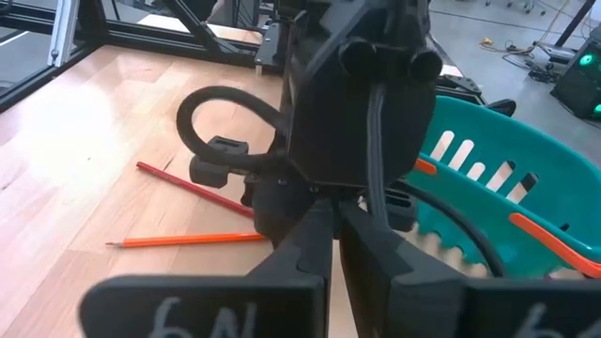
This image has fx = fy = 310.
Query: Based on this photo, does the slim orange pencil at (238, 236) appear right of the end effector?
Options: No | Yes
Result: No
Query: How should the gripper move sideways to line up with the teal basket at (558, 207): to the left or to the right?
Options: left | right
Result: right
